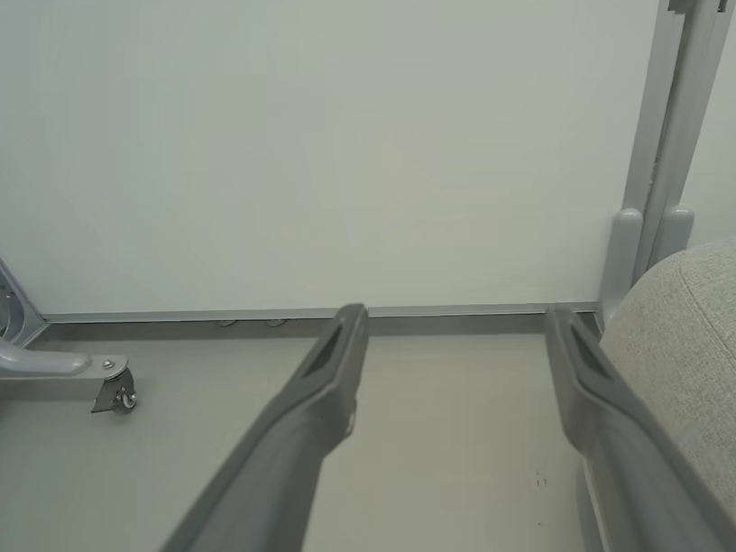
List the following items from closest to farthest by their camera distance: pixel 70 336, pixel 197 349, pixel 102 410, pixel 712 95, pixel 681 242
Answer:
pixel 712 95 → pixel 681 242 → pixel 102 410 → pixel 197 349 → pixel 70 336

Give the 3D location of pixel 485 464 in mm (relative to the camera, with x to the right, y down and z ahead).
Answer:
(146, 236, 533)

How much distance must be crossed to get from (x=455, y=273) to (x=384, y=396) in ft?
0.681

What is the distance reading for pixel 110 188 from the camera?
66.3 cm

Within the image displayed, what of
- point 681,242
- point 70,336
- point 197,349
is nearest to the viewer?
point 681,242

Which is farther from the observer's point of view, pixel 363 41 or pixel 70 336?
pixel 70 336

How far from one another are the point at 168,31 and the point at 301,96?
0.158m

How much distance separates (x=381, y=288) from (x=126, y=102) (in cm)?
40.1

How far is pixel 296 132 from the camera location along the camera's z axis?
0.572 m

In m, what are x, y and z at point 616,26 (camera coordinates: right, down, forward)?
(0.266, -0.270, 0.441)

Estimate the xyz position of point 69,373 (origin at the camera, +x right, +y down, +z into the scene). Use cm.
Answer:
(-42.8, 14.2, 70.2)

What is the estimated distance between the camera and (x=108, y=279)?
0.760 meters

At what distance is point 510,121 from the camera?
516 millimetres

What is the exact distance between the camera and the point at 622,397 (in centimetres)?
7.3

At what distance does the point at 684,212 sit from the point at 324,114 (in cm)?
47.9

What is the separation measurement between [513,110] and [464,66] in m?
0.077

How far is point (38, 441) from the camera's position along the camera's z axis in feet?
2.309

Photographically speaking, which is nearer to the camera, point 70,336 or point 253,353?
point 253,353

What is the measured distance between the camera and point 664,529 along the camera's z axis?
0.171 feet

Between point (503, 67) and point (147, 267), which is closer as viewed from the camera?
point (503, 67)

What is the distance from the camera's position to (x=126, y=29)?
53.9 cm

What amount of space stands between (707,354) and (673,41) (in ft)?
1.279

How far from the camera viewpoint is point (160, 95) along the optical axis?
0.576 metres
